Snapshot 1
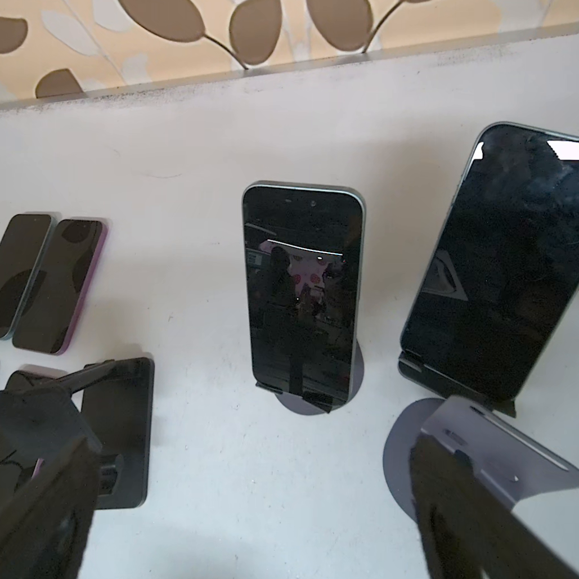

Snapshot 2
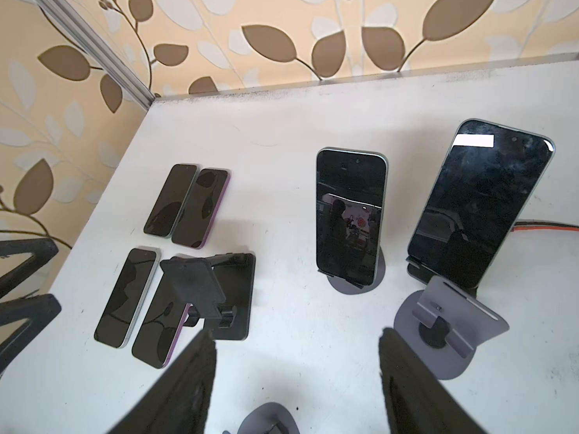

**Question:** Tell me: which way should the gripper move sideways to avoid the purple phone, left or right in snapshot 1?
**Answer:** Right

